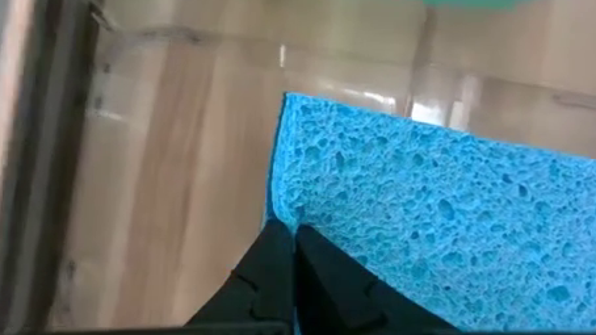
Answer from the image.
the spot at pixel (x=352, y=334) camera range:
61 mm
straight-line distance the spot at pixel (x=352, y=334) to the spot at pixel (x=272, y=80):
144 mm
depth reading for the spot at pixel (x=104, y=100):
189 mm
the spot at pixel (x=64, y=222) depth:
185 mm
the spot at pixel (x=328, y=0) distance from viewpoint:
191 mm
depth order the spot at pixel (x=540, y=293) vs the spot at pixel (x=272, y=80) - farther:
The spot at pixel (x=272, y=80)
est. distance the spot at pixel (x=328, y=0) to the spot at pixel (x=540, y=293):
139 mm
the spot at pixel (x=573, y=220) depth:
128 mm
